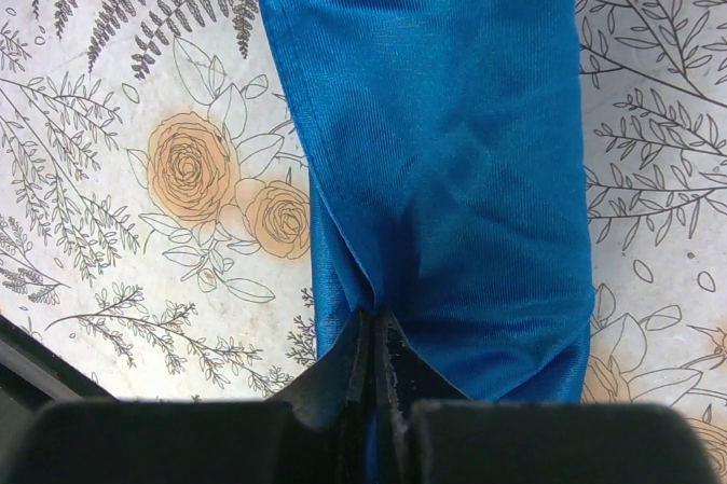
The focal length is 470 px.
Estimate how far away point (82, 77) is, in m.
0.174
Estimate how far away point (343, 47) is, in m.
0.135
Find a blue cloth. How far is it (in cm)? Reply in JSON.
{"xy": [433, 88], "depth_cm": 13.3}
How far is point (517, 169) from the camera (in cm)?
13.0
